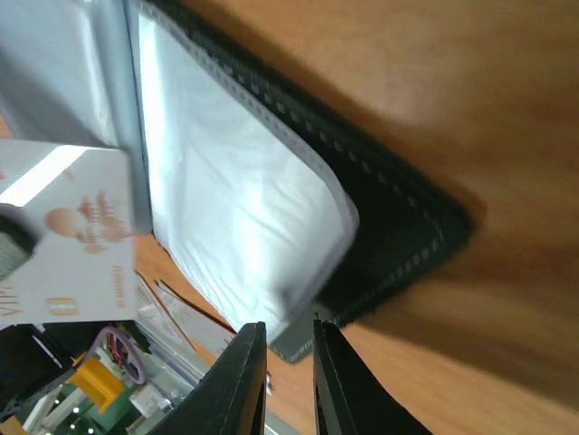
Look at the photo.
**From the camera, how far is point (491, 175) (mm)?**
around 50 mm

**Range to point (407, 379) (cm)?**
around 9.9 cm

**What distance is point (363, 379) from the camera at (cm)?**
around 6.3 cm

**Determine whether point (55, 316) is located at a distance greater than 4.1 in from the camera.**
yes

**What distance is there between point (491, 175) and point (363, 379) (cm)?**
around 4.0 cm

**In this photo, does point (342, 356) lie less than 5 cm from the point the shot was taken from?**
no

